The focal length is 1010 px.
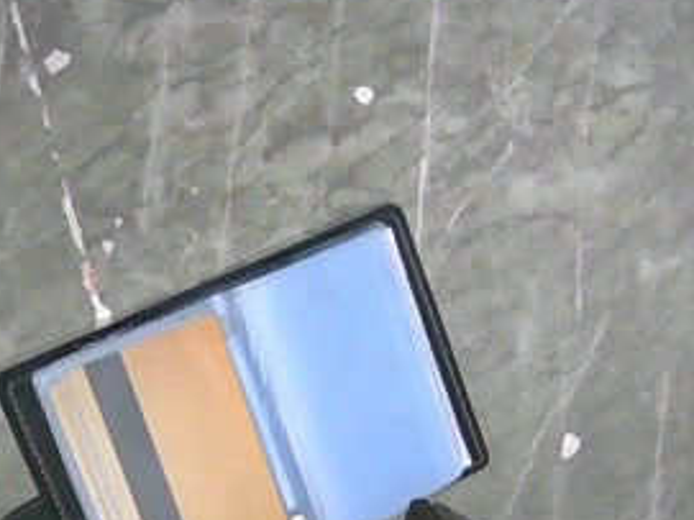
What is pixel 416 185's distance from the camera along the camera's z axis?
1.260 feet

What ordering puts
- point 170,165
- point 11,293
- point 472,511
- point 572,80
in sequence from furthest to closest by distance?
point 572,80 > point 472,511 > point 170,165 > point 11,293

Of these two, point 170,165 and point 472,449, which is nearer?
point 170,165

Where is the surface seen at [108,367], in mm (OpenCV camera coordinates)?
(-74, 33, 308)

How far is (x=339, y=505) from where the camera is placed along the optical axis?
13.51 inches

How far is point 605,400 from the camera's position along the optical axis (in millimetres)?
422

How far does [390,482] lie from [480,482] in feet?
0.163

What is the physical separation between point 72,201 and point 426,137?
0.137m

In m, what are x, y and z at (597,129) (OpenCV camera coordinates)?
(0.098, -0.050, 0.430)

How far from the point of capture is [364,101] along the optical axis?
1.233 feet

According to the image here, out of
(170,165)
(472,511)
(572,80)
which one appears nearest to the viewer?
(170,165)

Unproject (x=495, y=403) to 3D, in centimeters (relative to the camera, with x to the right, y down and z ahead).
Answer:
(5.6, 5.5, 39.4)

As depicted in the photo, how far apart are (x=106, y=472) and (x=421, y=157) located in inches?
6.53

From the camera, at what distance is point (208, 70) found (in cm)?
34.6

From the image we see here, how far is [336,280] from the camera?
0.351 metres

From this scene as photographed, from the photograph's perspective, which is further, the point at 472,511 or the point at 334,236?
the point at 472,511

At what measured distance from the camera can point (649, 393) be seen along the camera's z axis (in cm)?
43.4

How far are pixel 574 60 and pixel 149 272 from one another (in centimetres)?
19.9

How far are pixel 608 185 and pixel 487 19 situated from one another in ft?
0.274

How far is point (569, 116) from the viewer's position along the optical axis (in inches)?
16.67

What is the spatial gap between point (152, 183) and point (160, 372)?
2.49 inches

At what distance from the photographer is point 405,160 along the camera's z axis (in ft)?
1.256

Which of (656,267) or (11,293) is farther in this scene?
(656,267)
